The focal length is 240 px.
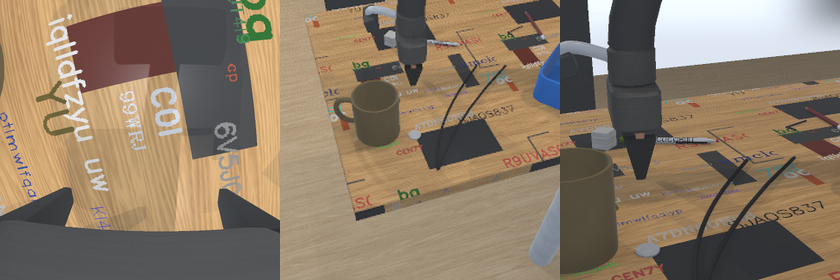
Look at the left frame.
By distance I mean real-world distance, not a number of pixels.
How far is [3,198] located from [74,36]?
13.2 cm

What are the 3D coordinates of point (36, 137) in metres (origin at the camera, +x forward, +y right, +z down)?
(0.146, -0.068, -0.001)

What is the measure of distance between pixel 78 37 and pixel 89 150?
0.225 feet

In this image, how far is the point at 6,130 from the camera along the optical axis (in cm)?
14.7

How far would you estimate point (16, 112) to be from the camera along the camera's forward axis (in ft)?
0.466

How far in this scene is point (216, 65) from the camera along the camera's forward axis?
0.124 metres

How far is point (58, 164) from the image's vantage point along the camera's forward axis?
0.494 feet

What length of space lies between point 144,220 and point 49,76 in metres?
0.113

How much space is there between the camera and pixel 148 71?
0.421 ft

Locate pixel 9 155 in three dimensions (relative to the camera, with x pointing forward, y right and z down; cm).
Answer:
(15.2, -9.3, 1.1)

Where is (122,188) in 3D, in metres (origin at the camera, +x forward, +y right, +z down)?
(0.152, -0.011, 0.032)

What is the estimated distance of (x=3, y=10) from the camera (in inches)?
4.80

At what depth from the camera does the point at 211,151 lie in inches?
5.50

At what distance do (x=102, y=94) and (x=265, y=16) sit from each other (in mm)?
107

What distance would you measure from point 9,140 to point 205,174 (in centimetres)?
13.4

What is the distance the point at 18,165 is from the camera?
0.154 metres

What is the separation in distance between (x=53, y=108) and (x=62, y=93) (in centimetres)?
1.1

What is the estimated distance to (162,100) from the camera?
0.435ft
